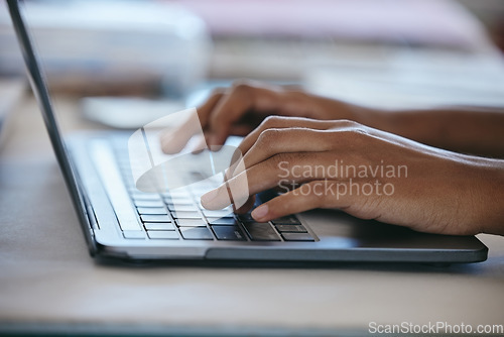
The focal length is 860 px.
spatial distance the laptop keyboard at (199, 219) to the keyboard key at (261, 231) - 0.036 m
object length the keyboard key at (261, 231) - 0.021 m
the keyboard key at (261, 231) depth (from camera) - 0.475 m
